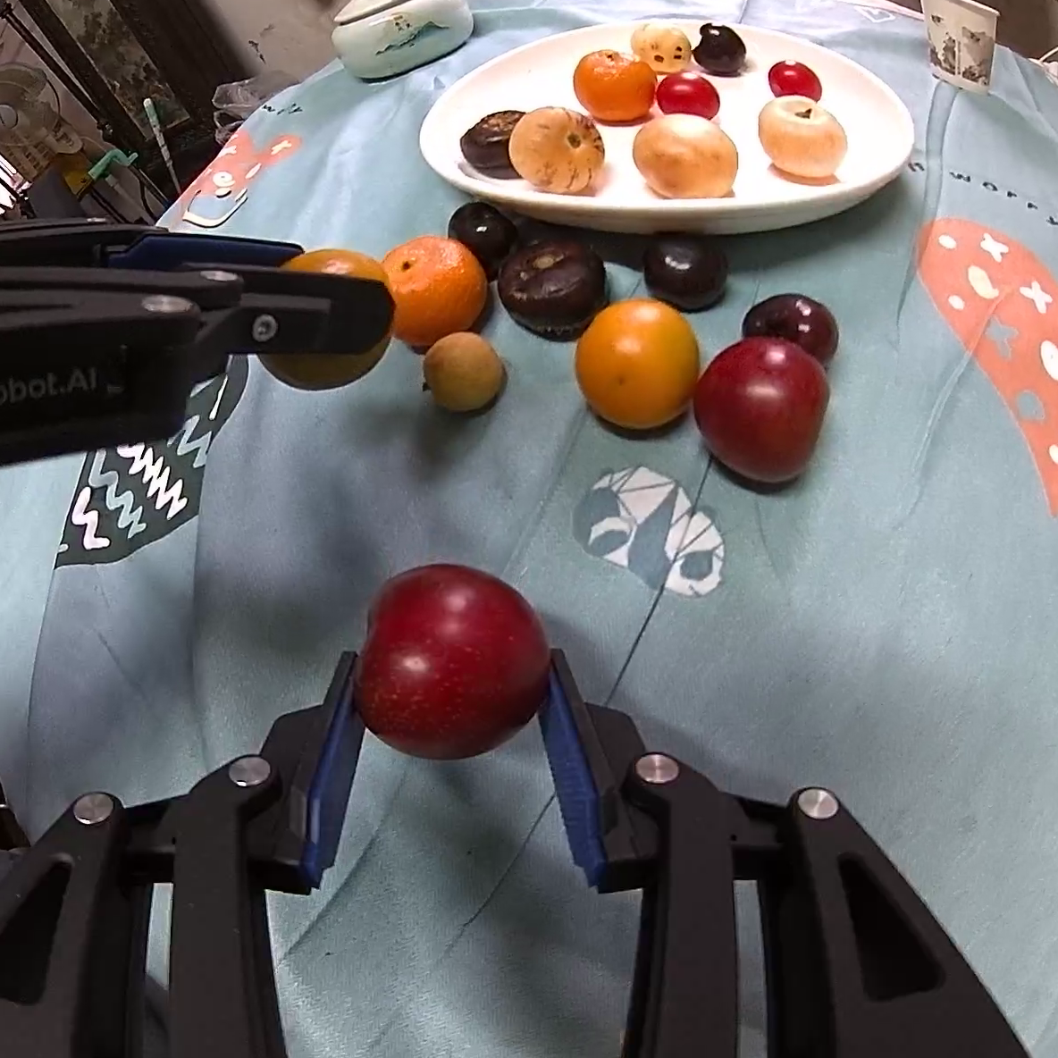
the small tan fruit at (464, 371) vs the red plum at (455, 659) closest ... The red plum.
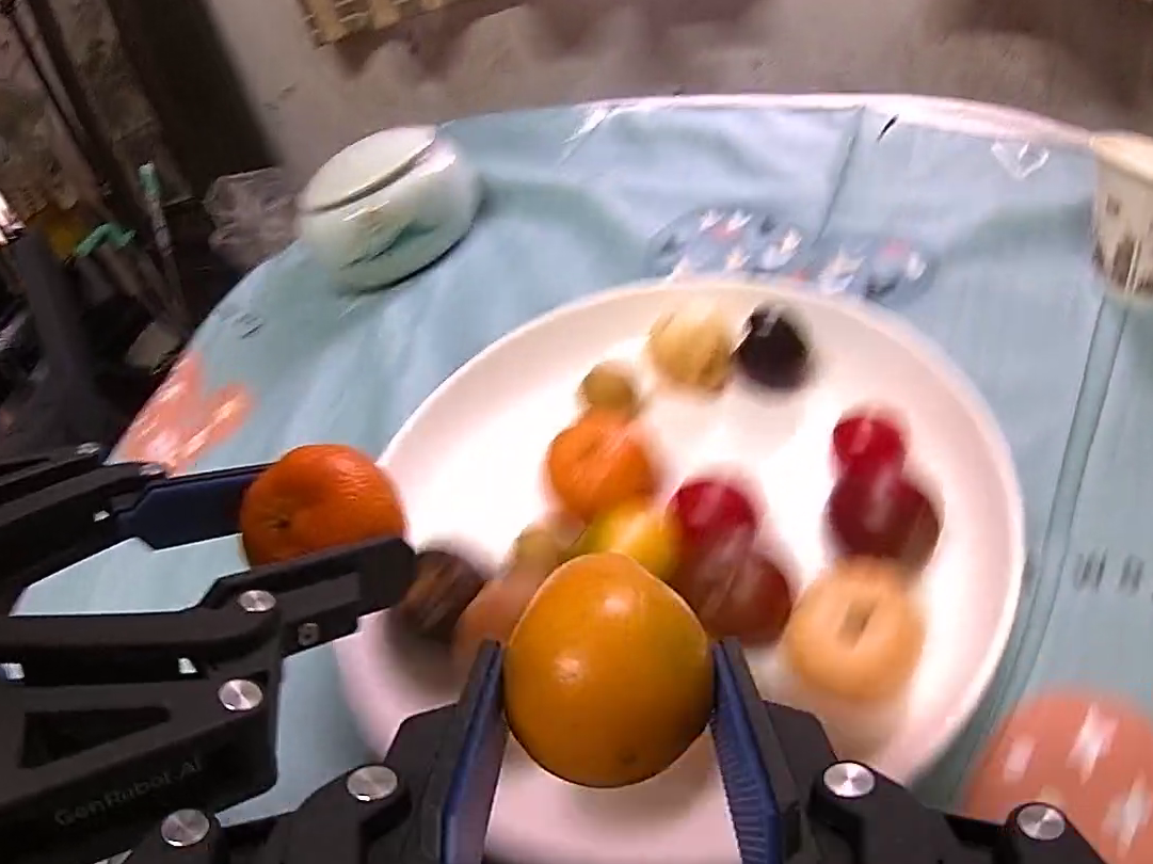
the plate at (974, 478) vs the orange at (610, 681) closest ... The orange.
